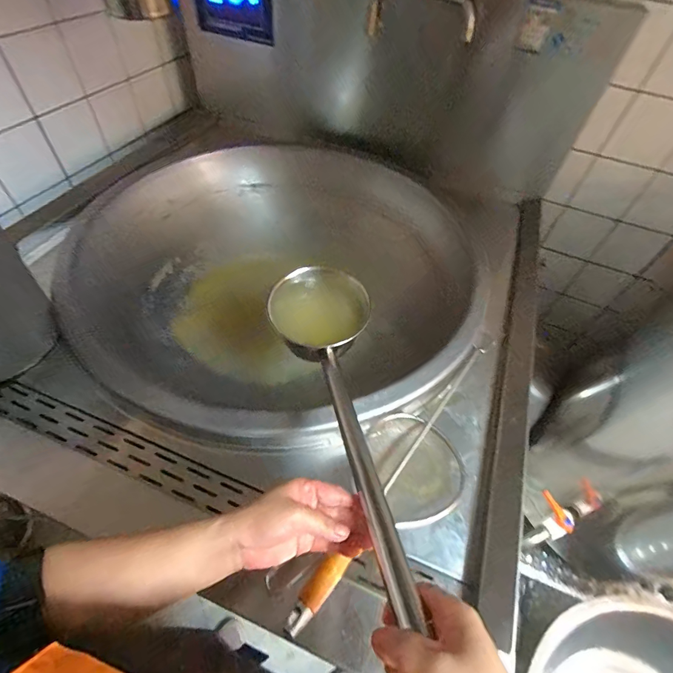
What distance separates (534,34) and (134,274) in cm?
103.3

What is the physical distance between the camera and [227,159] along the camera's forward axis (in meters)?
1.001

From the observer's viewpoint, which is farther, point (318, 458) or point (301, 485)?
point (318, 458)

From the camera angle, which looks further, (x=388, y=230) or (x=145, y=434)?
(x=388, y=230)

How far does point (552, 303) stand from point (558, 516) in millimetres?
690

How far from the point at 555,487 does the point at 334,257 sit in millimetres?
949

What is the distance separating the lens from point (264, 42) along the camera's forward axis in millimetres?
1107

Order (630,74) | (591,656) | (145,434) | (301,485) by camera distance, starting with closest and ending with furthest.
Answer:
(301,485), (145,434), (630,74), (591,656)

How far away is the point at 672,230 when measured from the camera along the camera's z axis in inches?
39.67

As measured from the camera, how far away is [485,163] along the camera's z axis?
3.210 ft

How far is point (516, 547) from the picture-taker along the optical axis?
468 millimetres

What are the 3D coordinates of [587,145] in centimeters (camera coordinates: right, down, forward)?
(62.1, -47.4, 91.7)

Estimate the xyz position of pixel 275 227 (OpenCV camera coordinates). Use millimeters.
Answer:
(-180, -324, 1095)

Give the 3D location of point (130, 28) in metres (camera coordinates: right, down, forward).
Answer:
(-0.494, -0.737, 0.886)

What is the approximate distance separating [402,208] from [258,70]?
2.239 ft

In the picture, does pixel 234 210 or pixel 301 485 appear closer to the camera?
pixel 301 485

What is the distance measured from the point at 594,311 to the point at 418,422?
98.0 centimetres

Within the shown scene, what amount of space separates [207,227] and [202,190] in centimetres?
9.6

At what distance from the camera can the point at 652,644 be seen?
95.7cm

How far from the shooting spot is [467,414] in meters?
0.640

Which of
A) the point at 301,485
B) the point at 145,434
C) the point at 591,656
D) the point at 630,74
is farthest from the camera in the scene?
the point at 591,656

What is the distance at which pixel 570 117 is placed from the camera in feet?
2.880

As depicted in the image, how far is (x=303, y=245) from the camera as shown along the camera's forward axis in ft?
3.626
